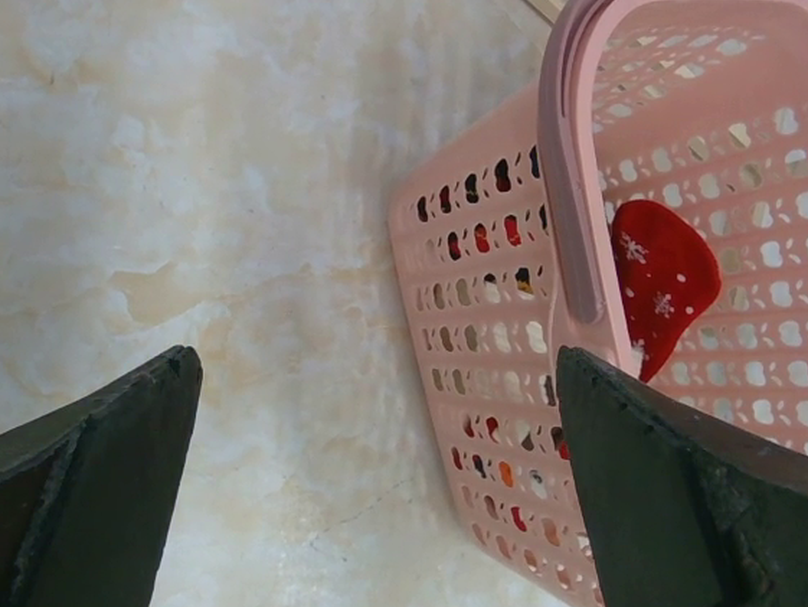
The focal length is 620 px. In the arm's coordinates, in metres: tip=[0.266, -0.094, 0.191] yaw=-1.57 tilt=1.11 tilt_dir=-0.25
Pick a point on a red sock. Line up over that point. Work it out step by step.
Red sock: pixel (669, 276)
Spot straight below the gripper: (212, 378)
Error right in the picture ≈ 0.240 m
Error up in the picture ≈ 0.060 m
Picture right, in the arm's axes = (cos(yaw), sin(yaw)) = (cos(-1.57), sin(-1.57)) = (0.001, -1.000)
Picture up, in the arm's axes = (-sin(yaw), cos(yaw)) = (1.000, 0.001)
Move = error right · picture right + error up · picture up = 0.240 · (0.001, -1.000) + 0.060 · (1.000, 0.001) = (0.060, -0.240) m
Goal = tip + move = (0.266, -0.094) + (0.060, -0.240) = (0.326, -0.334) m
Length of the move = √(0.060² + (-0.240)²) = 0.247 m
Lined up already (within 0.02 m)? 0.247 ≥ 0.02, so no
